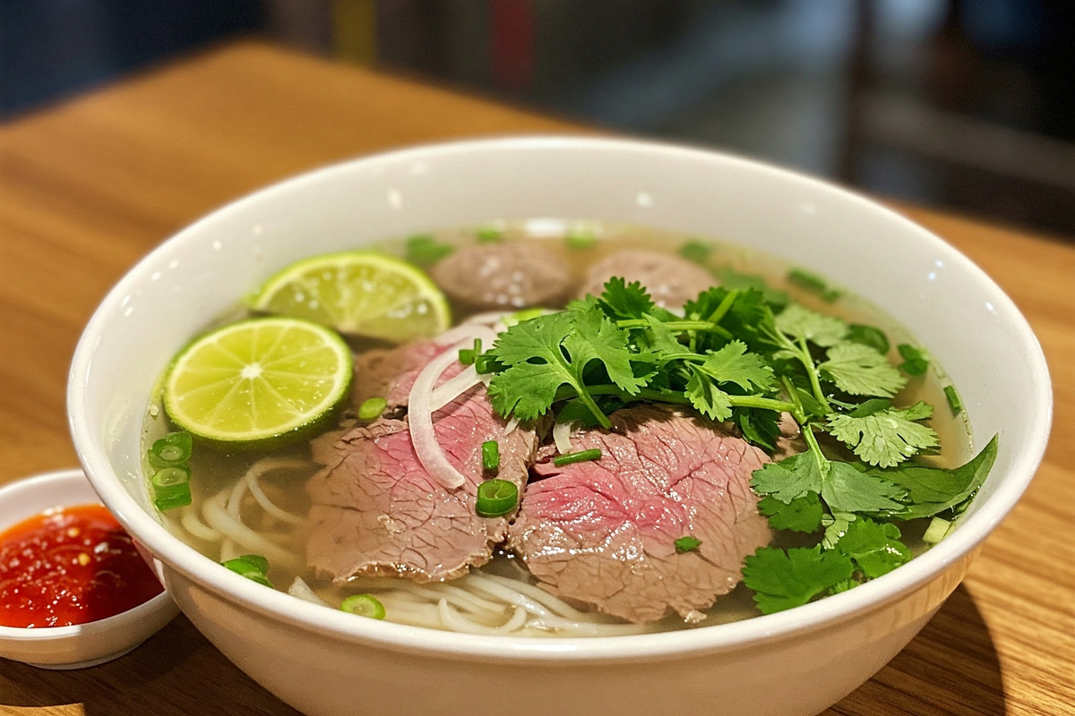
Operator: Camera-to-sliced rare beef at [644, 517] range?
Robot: 33.4 cm
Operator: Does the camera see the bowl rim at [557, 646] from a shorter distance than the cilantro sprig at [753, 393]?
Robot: Yes
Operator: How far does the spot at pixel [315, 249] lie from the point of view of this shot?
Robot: 43.1 cm
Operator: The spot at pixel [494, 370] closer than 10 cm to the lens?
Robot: No
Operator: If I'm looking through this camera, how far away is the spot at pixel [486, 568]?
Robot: 33.7 cm
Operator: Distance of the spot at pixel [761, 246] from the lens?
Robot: 43.5 cm
